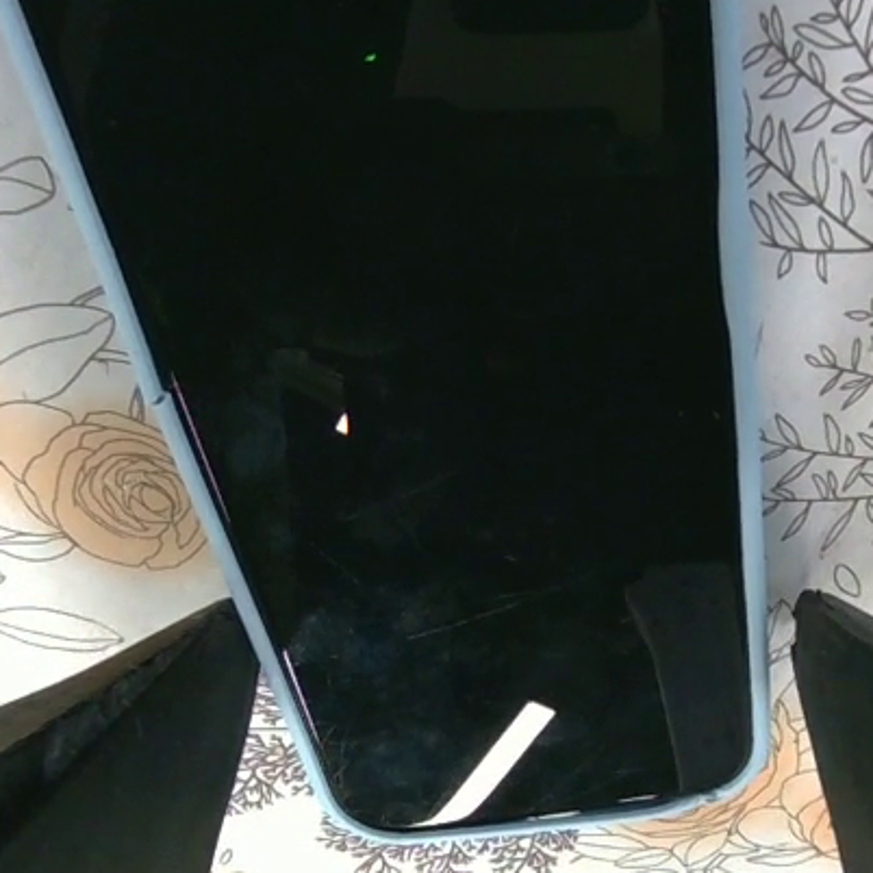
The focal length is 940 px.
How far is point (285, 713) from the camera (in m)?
0.146
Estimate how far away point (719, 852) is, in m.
0.185
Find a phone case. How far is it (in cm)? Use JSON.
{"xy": [732, 233], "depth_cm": 11.2}
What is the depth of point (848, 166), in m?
0.117
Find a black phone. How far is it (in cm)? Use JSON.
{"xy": [394, 146], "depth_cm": 10.4}
